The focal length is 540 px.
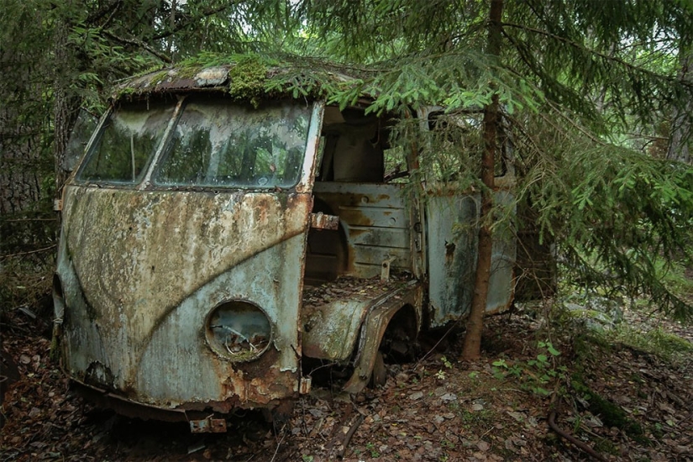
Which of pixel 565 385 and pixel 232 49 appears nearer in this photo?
pixel 565 385

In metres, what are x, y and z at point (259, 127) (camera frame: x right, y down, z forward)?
(-0.60, -0.72, 3.74)

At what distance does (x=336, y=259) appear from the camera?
211 inches

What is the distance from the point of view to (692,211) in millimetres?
3307

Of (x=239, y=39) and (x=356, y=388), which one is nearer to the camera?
(x=356, y=388)

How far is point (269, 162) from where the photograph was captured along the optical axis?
362 cm

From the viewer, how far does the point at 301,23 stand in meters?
5.48

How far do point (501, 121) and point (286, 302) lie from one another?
257 centimetres

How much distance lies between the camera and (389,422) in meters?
3.93

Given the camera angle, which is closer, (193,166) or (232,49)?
(193,166)

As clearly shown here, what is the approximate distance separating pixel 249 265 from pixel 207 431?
1.01 meters

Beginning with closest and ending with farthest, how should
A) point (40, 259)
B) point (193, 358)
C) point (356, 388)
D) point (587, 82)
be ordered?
point (193, 358)
point (356, 388)
point (587, 82)
point (40, 259)

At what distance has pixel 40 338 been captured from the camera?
5.32 m

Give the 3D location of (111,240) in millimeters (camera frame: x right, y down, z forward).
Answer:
(-1486, 61, 3418)

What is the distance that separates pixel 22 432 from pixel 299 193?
2783 mm

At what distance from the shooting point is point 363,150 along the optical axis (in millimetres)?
5703

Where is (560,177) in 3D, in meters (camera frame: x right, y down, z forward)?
(1.50, -0.37, 3.78)

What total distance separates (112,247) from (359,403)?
218 cm

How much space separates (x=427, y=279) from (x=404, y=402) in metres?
1.10

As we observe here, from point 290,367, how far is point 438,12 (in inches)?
130

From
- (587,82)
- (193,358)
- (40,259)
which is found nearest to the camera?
(193,358)

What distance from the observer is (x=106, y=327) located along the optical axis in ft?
10.9

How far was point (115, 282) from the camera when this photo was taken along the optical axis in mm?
3311
